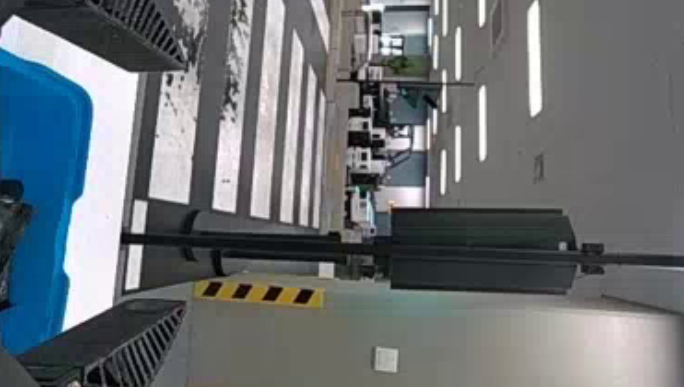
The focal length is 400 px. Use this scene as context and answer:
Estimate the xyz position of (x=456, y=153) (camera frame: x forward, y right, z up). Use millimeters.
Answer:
(7300, 2066, 724)

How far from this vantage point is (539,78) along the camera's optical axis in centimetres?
407.4

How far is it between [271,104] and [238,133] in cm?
90.0

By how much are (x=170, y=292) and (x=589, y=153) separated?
3.12 meters

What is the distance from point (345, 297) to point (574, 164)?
7.630ft

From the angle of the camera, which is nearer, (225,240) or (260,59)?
(225,240)

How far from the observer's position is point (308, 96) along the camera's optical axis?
17.811 feet

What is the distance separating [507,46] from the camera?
5.08 metres

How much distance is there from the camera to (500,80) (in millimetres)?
5274

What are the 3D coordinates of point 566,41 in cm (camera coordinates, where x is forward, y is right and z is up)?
(357.7, 201.3, 136.7)

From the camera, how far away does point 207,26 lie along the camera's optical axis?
8.018ft

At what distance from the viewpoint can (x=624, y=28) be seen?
2.78 metres

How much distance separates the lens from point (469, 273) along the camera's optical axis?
1.57 metres

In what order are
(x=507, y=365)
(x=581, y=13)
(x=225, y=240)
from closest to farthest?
(x=225, y=240), (x=507, y=365), (x=581, y=13)

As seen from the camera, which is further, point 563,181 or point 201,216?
point 563,181

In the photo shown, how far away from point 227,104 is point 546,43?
319.3cm

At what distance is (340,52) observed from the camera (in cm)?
692.4

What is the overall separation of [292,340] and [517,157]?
11.360 feet

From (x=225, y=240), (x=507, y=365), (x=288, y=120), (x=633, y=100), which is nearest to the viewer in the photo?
(x=225, y=240)

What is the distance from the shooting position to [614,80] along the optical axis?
284.0 centimetres

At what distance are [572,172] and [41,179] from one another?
3706 mm

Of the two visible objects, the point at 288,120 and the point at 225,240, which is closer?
the point at 225,240

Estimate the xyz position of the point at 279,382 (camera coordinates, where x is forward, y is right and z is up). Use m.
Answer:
(2.275, -0.357, -1.069)
